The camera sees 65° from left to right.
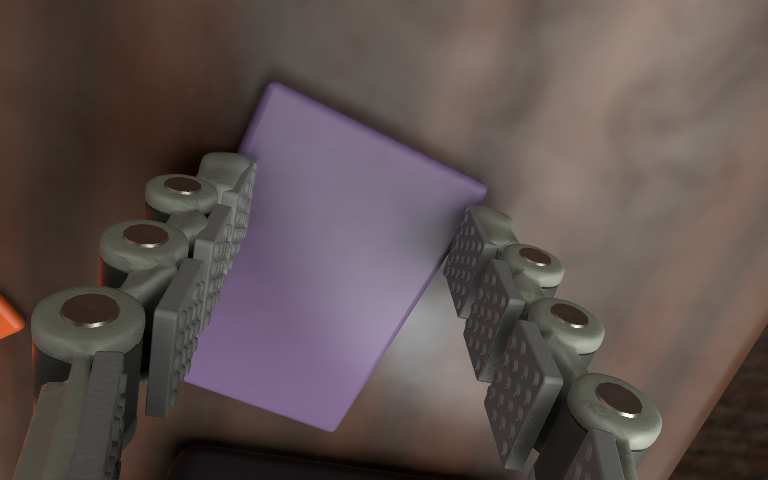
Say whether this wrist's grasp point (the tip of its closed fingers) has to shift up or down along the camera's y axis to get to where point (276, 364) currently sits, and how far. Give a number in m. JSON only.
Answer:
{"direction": "down", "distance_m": 0.036}

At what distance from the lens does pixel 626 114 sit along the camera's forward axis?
160 millimetres

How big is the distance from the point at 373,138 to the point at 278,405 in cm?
9.4

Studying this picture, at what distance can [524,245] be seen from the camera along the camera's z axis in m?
0.147

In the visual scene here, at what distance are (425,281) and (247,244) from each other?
0.052m

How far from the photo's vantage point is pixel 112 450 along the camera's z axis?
0.248ft

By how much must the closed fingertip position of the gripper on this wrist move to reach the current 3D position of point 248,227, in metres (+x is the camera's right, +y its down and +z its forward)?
(-0.030, -0.006, 0.016)

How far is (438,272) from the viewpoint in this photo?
0.181 meters

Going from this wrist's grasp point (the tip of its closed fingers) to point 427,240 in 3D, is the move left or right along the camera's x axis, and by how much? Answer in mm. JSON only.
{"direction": "right", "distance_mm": 19}

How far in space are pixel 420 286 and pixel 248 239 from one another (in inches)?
2.00

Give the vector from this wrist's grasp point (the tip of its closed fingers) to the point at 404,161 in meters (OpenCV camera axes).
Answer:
(0.013, -0.023, 0.009)

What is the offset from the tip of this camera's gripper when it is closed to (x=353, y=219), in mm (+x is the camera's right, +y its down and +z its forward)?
(-1, -8, 16)

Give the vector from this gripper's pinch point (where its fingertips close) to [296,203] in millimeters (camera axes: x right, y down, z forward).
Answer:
(-16, -12, 14)

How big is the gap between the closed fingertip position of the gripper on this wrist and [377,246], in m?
0.021

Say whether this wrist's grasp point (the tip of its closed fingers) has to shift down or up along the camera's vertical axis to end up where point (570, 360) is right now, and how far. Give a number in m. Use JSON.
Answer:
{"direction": "down", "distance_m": 0.019}

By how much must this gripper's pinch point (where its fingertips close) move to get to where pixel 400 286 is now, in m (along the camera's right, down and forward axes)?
(0.012, 0.011, 0.027)

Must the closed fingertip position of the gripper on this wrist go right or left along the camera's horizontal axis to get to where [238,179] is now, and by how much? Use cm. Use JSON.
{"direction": "left", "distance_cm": 2.7}

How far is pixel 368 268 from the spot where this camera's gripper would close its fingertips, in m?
0.025

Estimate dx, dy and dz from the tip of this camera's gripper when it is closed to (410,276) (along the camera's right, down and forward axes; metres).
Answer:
(0.015, 0.008, 0.026)

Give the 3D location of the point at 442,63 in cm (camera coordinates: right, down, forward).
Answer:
(1.5, -4.4, 15.2)
